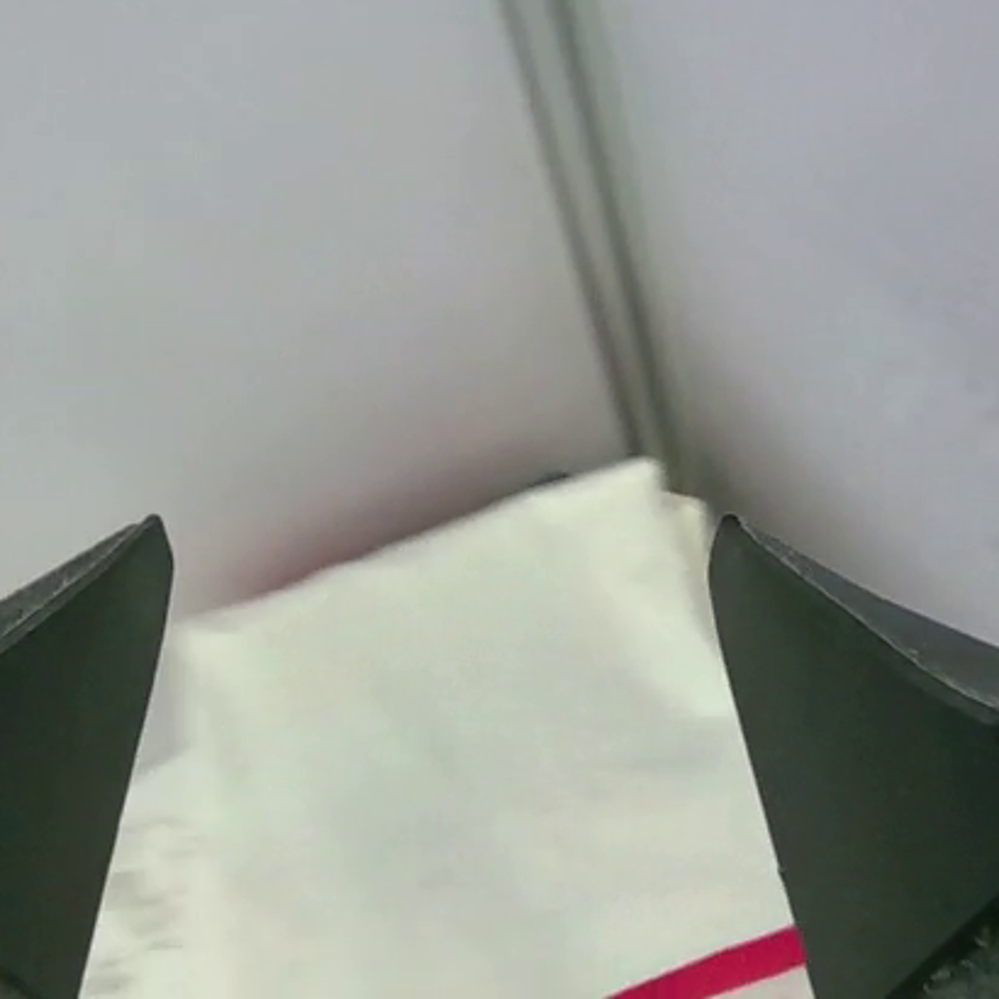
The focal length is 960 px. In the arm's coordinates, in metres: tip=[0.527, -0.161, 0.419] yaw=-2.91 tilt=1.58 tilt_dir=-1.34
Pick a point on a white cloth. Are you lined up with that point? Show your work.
White cloth: pixel (464, 778)
Where the gripper would land if it went straight down: (692, 966)
Offset right in the picture ≈ -0.083 m
Offset up in the picture ≈ 0.072 m
Picture right, in the arm's axes = (cos(yaw), sin(yaw)) = (cos(-2.91), sin(-2.91)) = (-0.973, -0.230)
Picture up, in the arm's axes = (-sin(yaw), cos(yaw)) = (0.230, -0.973)
Move = offset right * picture right + offset up * picture up = -0.083 * (-0.973, -0.230) + 0.072 * (0.230, -0.973) = (0.097, -0.051) m
Target = tip + move = (0.527, -0.161) + (0.097, -0.051) = (0.624, -0.212) m
Distance to move = sqrt(0.097^2 + (-0.051)^2) = 0.110 m
Lined up (within 0.02 m)? 0.110 >= 0.02, so no
